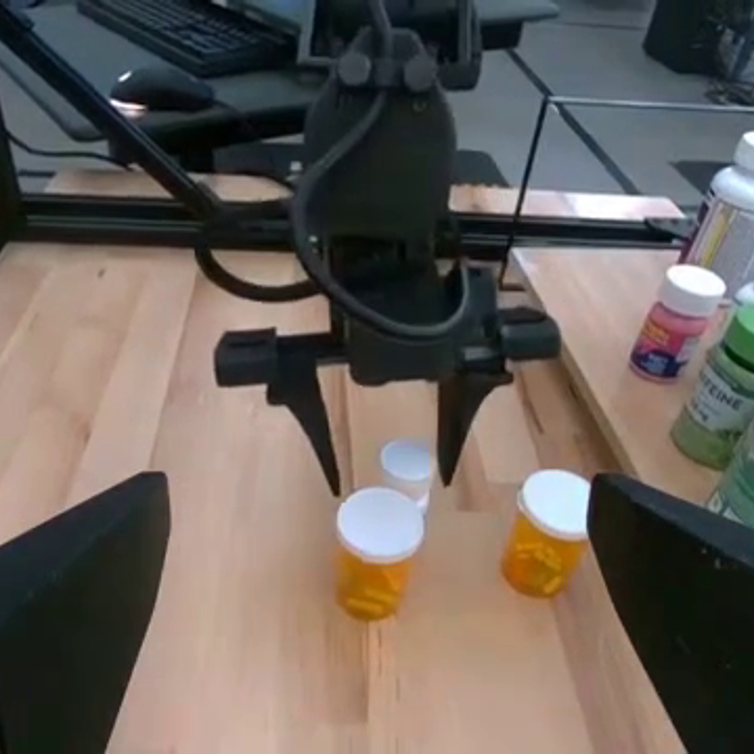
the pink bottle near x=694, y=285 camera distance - 45.8 cm
